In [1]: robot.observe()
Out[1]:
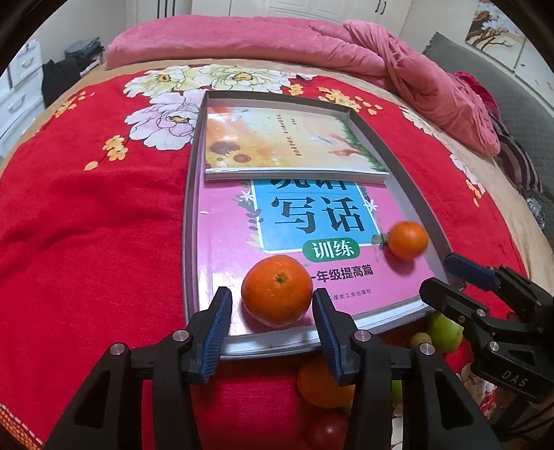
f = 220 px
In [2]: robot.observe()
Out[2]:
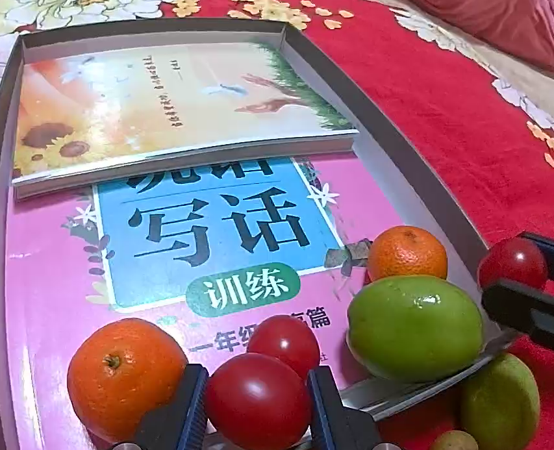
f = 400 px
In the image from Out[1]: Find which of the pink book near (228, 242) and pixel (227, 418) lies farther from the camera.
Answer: pink book near (228, 242)
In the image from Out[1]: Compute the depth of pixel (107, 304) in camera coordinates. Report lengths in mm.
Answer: 113
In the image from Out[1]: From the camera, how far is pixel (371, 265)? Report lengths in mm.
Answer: 170
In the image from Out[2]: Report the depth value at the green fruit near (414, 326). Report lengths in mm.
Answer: 131
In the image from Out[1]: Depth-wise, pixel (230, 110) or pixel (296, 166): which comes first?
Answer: pixel (296, 166)
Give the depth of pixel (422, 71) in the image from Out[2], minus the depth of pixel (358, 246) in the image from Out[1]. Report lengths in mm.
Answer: 179
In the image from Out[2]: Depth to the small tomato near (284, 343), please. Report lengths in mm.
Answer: 129
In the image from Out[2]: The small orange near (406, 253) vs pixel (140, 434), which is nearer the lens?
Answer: pixel (140, 434)
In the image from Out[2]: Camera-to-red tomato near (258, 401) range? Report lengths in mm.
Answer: 95
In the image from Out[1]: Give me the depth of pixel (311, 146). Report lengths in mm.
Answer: 237
